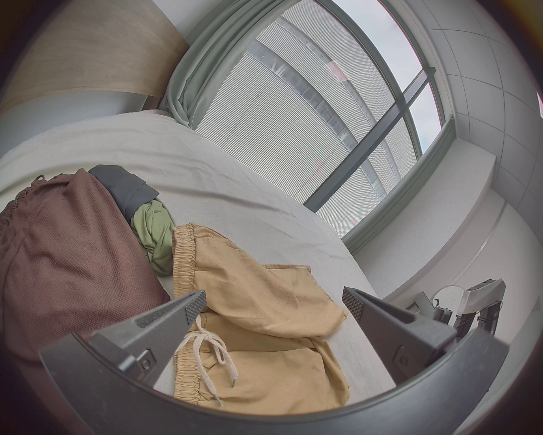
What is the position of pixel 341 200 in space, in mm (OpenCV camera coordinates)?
(777, -184, 1511)

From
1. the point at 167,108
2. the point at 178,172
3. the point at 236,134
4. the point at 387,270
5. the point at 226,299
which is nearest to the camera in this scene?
the point at 226,299

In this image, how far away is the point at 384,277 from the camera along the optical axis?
150.8 cm

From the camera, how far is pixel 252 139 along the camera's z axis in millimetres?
1067

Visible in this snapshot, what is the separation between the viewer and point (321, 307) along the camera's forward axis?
370 mm

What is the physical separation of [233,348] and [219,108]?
124.7 cm

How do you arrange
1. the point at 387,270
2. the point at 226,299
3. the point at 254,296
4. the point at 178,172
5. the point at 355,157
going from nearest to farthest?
the point at 226,299 < the point at 254,296 < the point at 178,172 < the point at 355,157 < the point at 387,270

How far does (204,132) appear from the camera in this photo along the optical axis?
950 mm

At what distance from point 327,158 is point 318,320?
1.376m

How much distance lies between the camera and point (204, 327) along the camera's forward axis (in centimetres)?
16.0

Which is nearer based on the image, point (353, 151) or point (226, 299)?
point (226, 299)

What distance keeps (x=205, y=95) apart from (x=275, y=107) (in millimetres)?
510

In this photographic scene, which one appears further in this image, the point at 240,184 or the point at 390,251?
the point at 390,251

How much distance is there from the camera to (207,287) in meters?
0.167

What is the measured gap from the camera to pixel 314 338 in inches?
10.28

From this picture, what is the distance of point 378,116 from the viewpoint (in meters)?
1.110

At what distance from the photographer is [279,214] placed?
743mm

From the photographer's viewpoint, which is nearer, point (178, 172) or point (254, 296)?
point (254, 296)

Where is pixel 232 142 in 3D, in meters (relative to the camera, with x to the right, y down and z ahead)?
(-0.298, -0.583, 1.049)

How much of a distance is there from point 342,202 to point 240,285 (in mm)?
1595

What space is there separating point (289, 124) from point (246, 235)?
41.10 inches

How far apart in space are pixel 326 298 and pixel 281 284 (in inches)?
9.10

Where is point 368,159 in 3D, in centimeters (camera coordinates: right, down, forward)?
(100.9, -60.3, 127.1)
